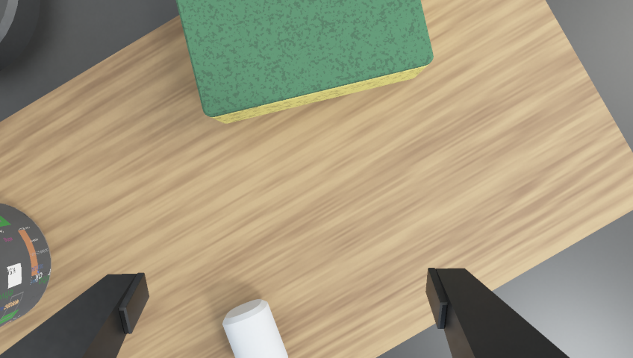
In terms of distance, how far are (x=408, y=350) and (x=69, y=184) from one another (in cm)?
20.5

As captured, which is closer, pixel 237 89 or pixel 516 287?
pixel 237 89

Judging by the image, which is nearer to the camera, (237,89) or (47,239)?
(237,89)

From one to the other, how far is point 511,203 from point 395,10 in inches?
4.73

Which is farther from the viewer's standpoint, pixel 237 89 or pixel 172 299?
pixel 172 299

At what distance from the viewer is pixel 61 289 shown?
10.38 inches

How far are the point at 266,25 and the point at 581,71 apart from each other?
0.168 meters

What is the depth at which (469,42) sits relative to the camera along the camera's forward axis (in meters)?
0.258

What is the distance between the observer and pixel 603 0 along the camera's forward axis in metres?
0.258

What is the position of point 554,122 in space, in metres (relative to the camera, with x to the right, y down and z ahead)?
(0.127, -0.030, 0.259)

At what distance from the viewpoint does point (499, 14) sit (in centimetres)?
25.8

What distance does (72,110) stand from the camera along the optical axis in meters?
0.261

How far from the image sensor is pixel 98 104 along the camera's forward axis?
261mm

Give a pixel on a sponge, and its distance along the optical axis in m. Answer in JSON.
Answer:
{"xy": [298, 51], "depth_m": 0.220}

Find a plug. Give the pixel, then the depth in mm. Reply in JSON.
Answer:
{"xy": [254, 331], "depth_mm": 237}

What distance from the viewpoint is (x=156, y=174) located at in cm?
26.2

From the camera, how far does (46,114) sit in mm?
261

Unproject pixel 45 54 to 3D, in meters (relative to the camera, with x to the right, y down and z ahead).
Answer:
(-0.146, -0.067, 0.262)

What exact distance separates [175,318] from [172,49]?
0.476ft
